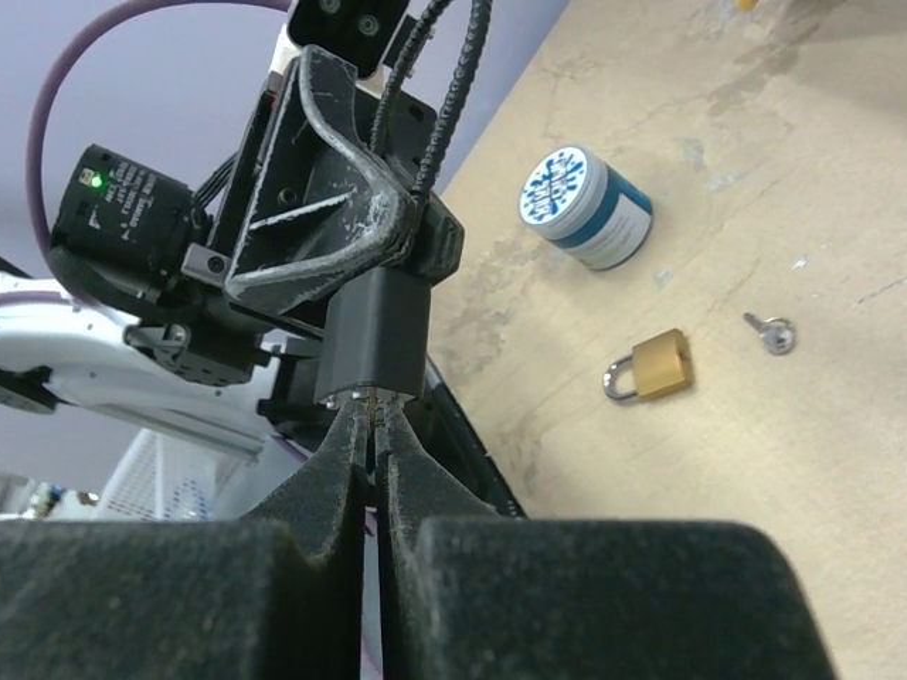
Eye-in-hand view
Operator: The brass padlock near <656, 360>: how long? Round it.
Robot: About 6cm
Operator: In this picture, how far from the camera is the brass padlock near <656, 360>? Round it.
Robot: About 37cm
